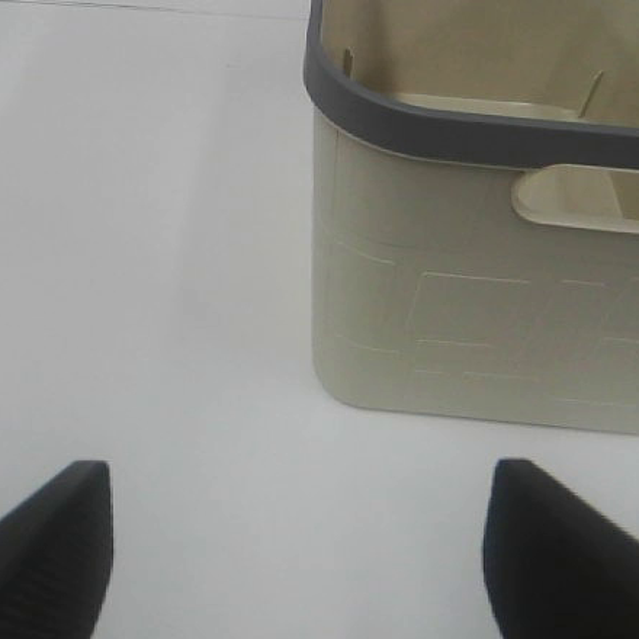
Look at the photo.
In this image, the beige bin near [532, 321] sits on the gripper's right.
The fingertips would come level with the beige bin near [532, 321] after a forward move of 20.1 centimeters.
